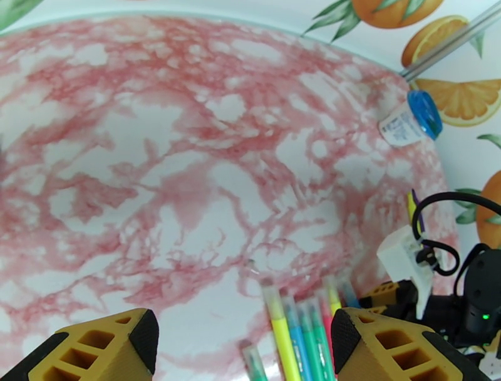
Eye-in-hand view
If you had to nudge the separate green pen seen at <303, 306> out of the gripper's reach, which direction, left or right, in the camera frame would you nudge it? right
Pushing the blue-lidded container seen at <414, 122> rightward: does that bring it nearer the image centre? no
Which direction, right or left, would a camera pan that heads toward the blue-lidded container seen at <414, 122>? right
